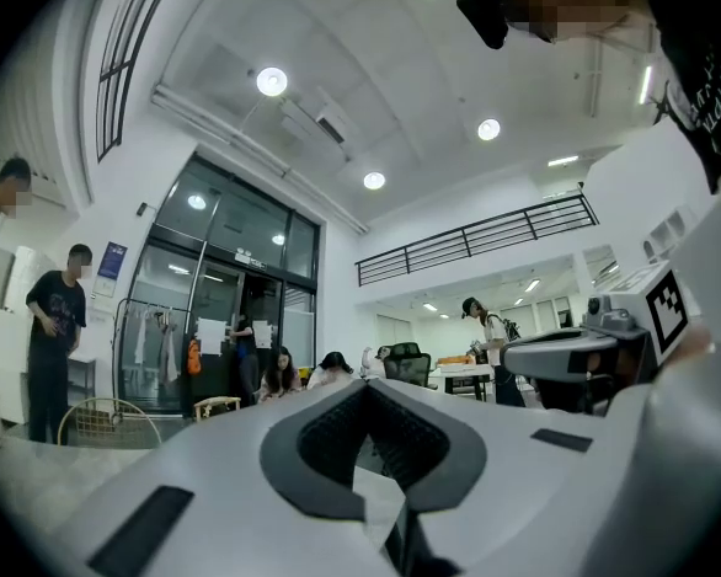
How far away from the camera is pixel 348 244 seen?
17.396 feet

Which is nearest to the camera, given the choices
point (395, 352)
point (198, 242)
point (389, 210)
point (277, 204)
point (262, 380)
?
point (262, 380)

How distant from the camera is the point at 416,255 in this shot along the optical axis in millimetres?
4402

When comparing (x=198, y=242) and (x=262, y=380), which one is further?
(x=198, y=242)

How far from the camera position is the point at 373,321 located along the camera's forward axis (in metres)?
5.503

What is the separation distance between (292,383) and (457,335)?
20.843 feet

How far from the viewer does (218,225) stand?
2769 mm

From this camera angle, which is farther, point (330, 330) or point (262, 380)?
point (330, 330)

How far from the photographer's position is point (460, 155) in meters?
3.867

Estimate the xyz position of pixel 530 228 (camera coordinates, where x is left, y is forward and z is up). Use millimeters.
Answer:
(-3541, 2932, 1272)

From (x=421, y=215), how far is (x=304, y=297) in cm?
361.9

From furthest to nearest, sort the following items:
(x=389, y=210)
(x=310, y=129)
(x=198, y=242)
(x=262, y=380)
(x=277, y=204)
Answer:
1. (x=389, y=210)
2. (x=277, y=204)
3. (x=310, y=129)
4. (x=198, y=242)
5. (x=262, y=380)

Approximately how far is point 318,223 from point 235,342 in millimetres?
3507

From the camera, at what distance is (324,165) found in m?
4.210

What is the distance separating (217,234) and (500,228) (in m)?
5.591

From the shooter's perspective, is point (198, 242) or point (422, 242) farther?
point (422, 242)

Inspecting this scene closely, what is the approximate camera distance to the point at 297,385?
1.706 meters

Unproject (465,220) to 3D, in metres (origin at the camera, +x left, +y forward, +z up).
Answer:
(-2.452, 3.842, 1.595)

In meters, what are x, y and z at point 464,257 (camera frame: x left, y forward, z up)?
(-2.239, 3.651, 0.670)

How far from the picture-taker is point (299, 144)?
3579mm

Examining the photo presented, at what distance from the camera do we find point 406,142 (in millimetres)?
3745

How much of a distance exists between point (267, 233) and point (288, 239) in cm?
49.6

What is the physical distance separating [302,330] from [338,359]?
226.1cm
